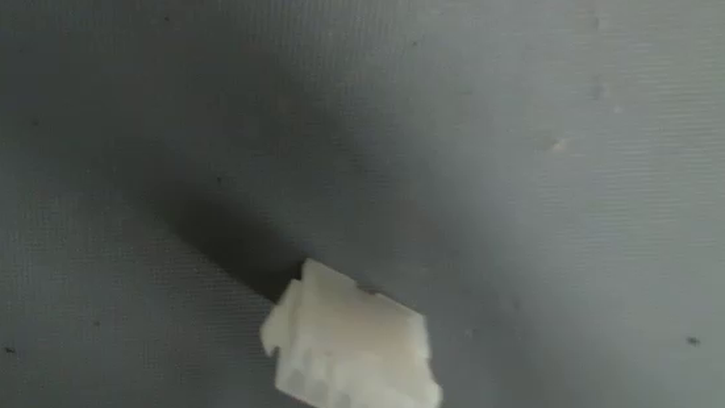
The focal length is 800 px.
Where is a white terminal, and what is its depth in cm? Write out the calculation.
Pixel: (354, 348)
Opposite edges: (271, 312), (442, 397)
Span in pixels = √((442 - 271)² + (397 - 312)²) = 191 px
Actual span ≈ 3.1 cm
Depth = focal length · actual span / span in pixels = 800 · 3.1 / 191 = 13.0 cm
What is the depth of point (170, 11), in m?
0.125
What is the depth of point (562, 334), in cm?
14.8
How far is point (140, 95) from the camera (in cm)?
13.0
